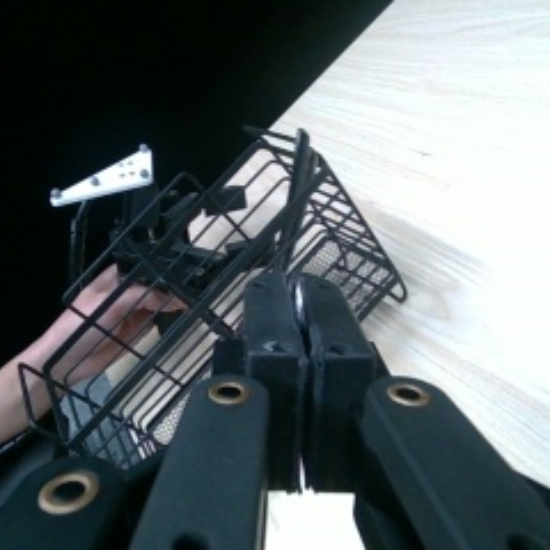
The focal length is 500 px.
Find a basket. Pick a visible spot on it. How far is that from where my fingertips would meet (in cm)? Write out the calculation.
Where the fingertips would meet: pixel (277, 304), depth ≈ 11.2 cm
Basket: pixel (273, 221), depth ≈ 25.7 cm
Forward = object depth - fingertip depth = 25.7 - 11.2 = 14.5 cm
Right of the fingertips ≈ 1.0 cm
Down from the fingertips ≈ -3.4 cm
Straight-line distance = sqrt(forward^2 + right^2 + down^2) = sqrt(14.5^2 + 1.0^2 + (-3.4)^2) = 14.9 cm
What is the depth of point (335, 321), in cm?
8.7
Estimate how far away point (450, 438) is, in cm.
6.1
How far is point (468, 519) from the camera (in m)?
0.05
